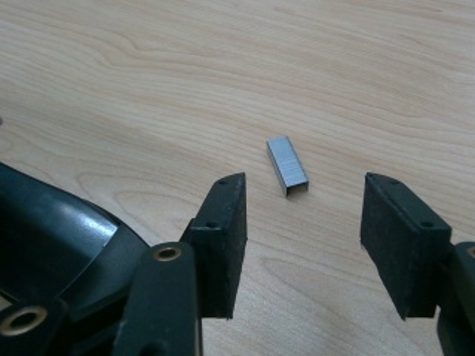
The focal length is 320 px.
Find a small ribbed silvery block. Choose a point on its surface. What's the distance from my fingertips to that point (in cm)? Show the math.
Where the fingertips would meet: pixel (304, 196), depth ≈ 11.2 cm
Small ribbed silvery block: pixel (287, 163), depth ≈ 17.4 cm
Forward = object depth - fingertip depth = 17.4 - 11.2 = 6.2 cm
Right of the fingertips ≈ -0.4 cm
Down from the fingertips ≈ -1.4 cm
Distance = √(forward² + right² + down²) = √(6.2² + (-0.4)² + (-1.4)²) = 6.4 cm
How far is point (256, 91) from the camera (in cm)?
22.6
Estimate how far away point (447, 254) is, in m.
0.071
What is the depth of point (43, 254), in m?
0.138
